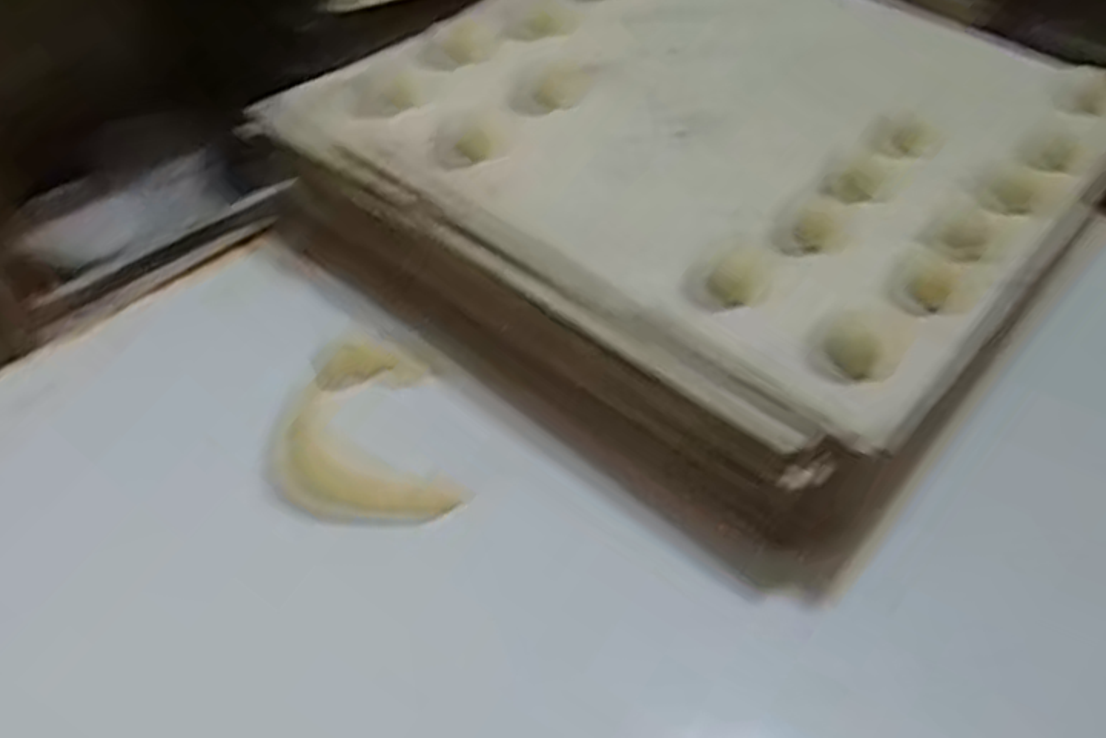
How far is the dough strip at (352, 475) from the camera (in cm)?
81.3
